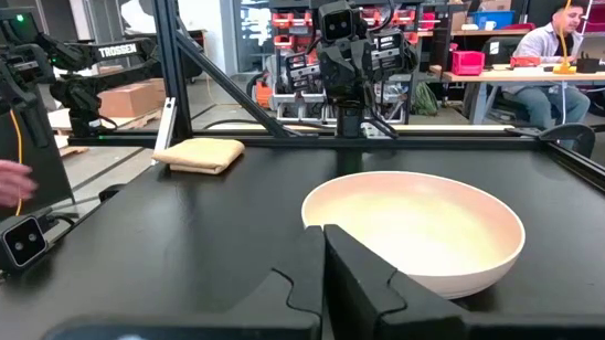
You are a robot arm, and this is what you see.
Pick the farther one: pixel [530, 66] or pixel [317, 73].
pixel [530, 66]
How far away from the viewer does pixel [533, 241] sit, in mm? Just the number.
416
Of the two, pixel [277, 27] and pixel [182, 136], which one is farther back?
pixel [277, 27]
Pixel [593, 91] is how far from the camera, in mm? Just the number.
2600
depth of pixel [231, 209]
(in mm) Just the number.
494
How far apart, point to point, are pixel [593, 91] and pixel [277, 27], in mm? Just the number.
2247
